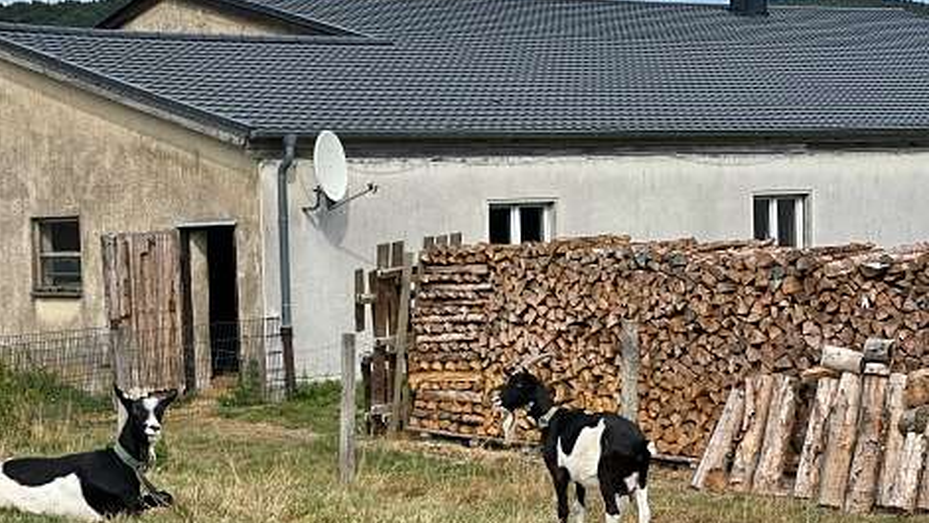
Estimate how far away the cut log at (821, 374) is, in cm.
1194.1
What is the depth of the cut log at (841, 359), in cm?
1178.5
